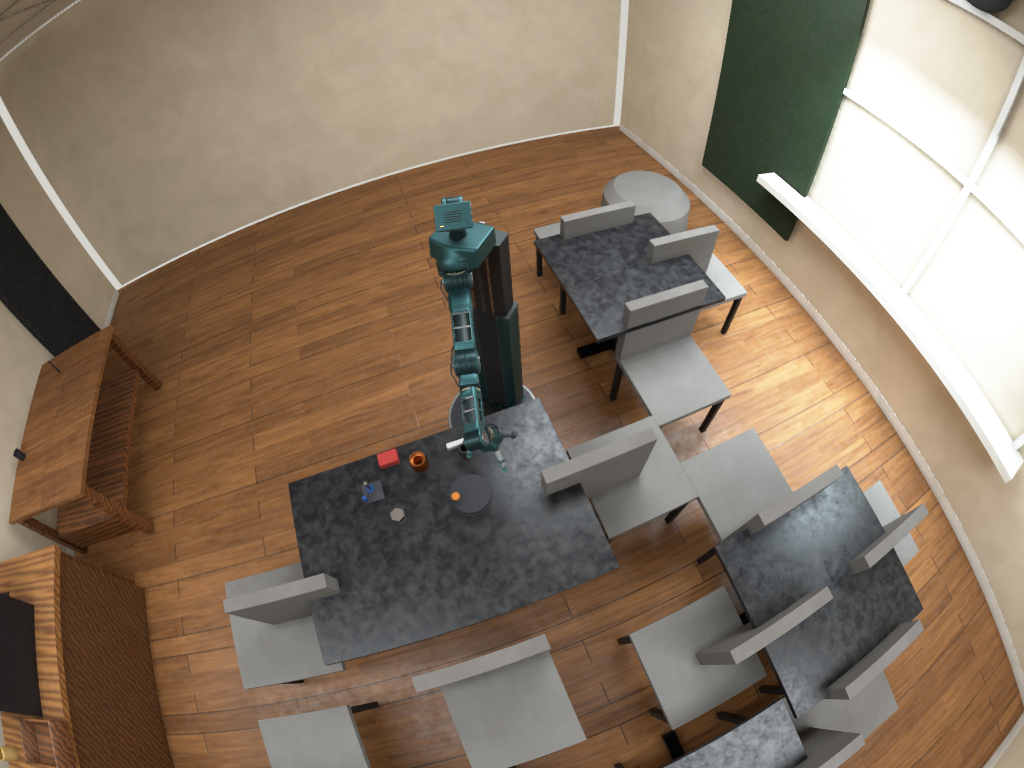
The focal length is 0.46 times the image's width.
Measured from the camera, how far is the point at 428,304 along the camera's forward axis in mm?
3528

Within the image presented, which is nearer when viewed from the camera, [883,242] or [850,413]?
[883,242]

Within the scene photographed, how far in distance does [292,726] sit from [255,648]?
42.6 centimetres

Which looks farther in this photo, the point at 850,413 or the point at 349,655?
the point at 850,413

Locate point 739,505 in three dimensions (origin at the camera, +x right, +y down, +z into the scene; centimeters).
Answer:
(112.8, 60.2, 207.0)

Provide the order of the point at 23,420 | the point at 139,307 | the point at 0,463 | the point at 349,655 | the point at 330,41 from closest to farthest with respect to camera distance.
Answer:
the point at 349,655 → the point at 0,463 → the point at 23,420 → the point at 330,41 → the point at 139,307

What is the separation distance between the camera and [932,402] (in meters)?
2.278

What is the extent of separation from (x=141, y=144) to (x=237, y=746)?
5.111m

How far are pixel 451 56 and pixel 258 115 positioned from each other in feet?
6.560

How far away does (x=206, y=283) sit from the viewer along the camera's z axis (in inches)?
155.38

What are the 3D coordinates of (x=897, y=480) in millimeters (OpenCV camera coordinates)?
(2734, 684, 2465)

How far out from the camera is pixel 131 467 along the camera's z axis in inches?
111.84

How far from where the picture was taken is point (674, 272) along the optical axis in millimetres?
2567

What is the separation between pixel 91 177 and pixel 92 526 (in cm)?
350.5

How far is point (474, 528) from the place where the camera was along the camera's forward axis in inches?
71.93

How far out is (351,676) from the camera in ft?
6.881

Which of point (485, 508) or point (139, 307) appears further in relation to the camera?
point (139, 307)

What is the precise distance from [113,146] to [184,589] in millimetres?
4159

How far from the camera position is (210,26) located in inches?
103.81

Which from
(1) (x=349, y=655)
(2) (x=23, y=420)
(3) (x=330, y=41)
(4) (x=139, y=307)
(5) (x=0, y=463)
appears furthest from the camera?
(4) (x=139, y=307)

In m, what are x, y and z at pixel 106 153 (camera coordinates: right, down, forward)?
(-4.043, -2.298, 2.984)

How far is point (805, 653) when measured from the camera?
140.9 cm

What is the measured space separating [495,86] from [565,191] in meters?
1.463
